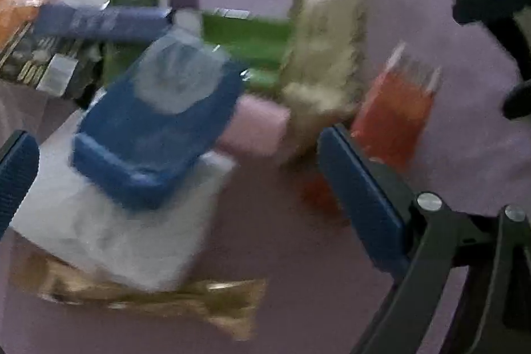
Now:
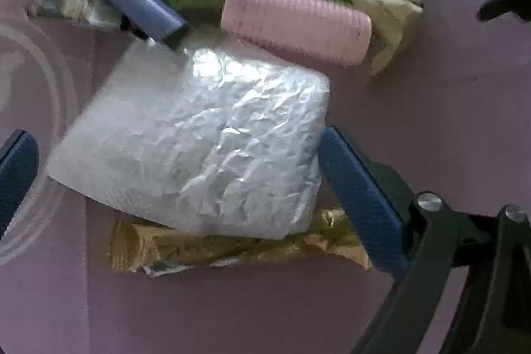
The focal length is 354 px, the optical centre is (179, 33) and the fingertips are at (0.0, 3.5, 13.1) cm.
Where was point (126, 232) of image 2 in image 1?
[39, 263]
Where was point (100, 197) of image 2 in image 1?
[24, 232]
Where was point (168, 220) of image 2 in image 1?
[72, 261]
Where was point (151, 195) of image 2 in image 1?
[61, 238]
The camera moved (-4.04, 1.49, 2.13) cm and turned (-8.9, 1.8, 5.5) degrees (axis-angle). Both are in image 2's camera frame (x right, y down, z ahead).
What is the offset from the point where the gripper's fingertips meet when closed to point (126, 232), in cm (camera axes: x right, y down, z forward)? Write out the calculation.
Match in image 1: (39, 263)
Lens distortion: too large to triangulate
Depth by eye ≈ 12.5 cm
Right of the camera ≈ -2.1 cm
Down from the camera ≈ 8.0 cm
From the fingertips = (right, down, depth) - fingertips = (-2.1, 8.0, 12.5) - (0.0, 3.5, 13.1) = (-2.1, 4.5, -0.6) cm
Would closing now pinch that exact spot? no
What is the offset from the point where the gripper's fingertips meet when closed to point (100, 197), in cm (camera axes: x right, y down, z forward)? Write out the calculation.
Match in image 1: (24, 232)
Lens distortion: too large to triangulate
Depth by eye ≈ 12.5 cm
Right of the camera ≈ -3.0 cm
Down from the camera ≈ 6.4 cm
From the fingertips = (right, down, depth) - fingertips = (-3.0, 6.4, 12.5) - (0.0, 3.5, 13.1) = (-3.0, 2.9, -0.6) cm
Would closing now pinch that exact spot? no
